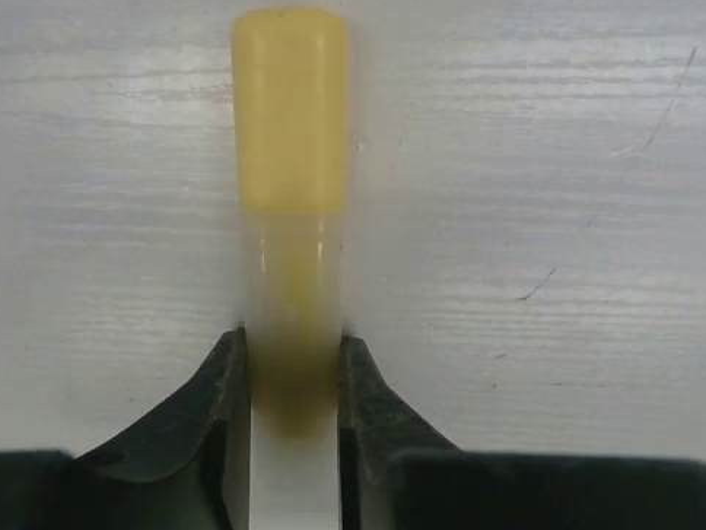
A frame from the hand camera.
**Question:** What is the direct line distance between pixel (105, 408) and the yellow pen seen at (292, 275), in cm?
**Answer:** Roughly 6.9 cm.

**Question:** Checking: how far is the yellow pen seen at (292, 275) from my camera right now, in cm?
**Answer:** Roughly 12.8 cm from the viewpoint.

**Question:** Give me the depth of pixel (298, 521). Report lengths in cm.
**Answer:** I'd estimate 16.4 cm.

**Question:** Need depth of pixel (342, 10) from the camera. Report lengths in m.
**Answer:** Approximately 0.125 m.

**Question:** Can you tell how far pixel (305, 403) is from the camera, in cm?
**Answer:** Around 14.1 cm.

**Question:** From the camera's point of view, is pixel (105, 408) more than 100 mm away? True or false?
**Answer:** true

